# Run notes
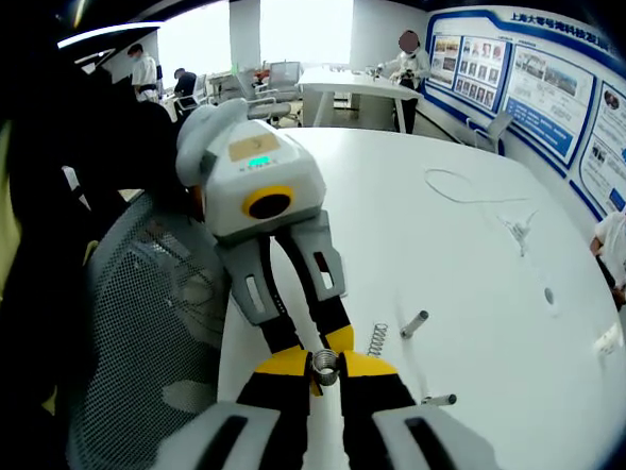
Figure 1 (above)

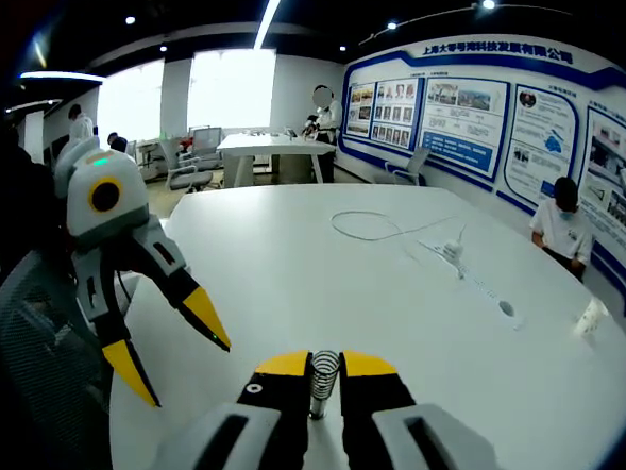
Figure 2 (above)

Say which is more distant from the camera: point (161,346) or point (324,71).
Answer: Point (324,71)
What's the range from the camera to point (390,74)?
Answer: 269.2 cm
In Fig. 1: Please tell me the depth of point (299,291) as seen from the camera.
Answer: 29.2 cm
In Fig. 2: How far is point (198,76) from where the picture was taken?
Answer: 311.9 cm
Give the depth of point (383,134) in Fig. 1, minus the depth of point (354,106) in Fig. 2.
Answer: -313.2 cm
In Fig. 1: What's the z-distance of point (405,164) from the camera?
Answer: 54.5 cm
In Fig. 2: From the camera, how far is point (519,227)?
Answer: 136.9 cm
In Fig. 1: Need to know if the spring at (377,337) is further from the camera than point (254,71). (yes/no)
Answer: No
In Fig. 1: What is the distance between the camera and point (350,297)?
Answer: 28.4 cm
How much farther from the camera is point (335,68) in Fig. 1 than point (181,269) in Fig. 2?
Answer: 301.9 cm
